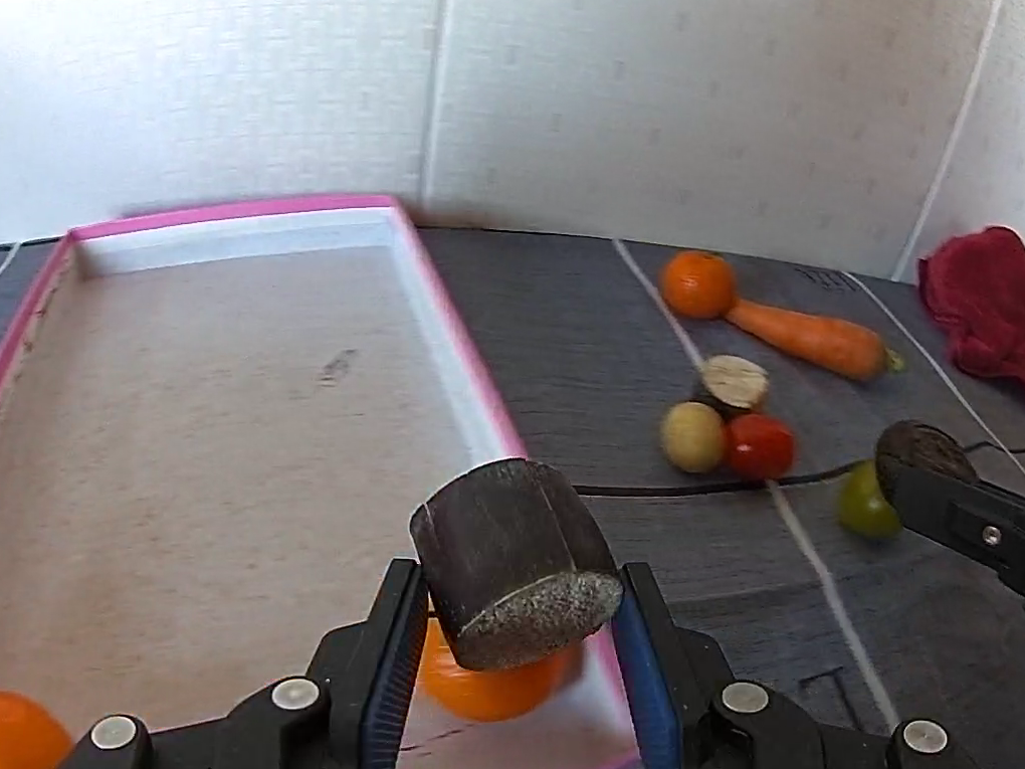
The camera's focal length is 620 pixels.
- Switching this landscape shot to portrait by rotating it 90 degrees to the left, is the dark cut chunk above or below the green fruit @ (867, 508)? Return JSON.
- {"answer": "below"}
- If a tool must reach the dark cut chunk from the side facing the green fruit @ (867, 508), is that right or left, from the camera's view? Return JSON.
- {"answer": "right"}
- If the image were rotated 180 degrees, which side would the carrot be on, left or right? Return JSON.
- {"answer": "left"}
- If rows were numbered upward starting from the bottom edge, which of the carrot or the green fruit @ (867, 508) would be in a higher-numbered row? Return JSON.
- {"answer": "the carrot"}
- Using a camera frame where z increases straight out from the lens, is the z value of the green fruit @ (867, 508) larger than that of the dark cut chunk? Return JSON.
- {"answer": "yes"}
